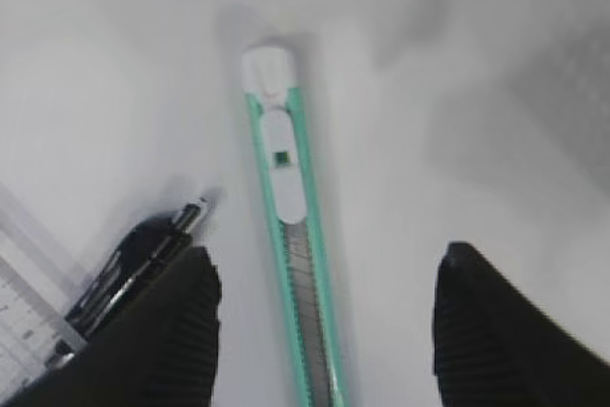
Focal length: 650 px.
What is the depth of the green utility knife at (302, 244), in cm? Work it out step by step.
Real span ≈ 1.5 cm
Endpoints: (273, 249), (322, 241)
Apparent span = √((322 - 273)² + (249 - 241)²) = 50 px
Distance = focal length × real span / apparent span = 650 × 1.5 / 50 = 19.5 cm
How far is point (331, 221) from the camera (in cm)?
19.7
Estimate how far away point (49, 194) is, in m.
0.191
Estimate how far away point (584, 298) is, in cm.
20.7
